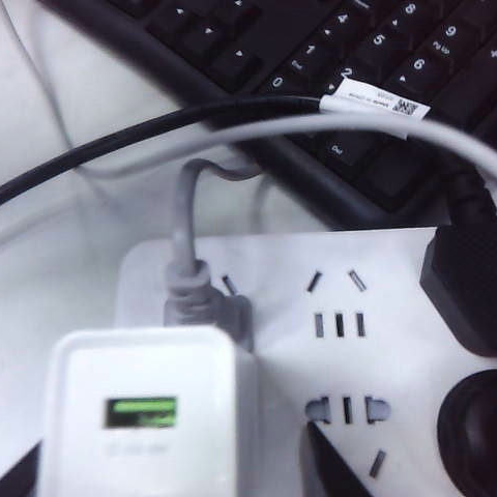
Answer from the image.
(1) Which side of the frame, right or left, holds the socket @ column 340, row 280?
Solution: right
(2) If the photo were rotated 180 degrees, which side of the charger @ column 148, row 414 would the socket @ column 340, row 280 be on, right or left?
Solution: left
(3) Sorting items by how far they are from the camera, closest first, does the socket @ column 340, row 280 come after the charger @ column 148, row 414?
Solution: yes
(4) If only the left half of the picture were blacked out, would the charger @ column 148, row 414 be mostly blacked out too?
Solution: yes
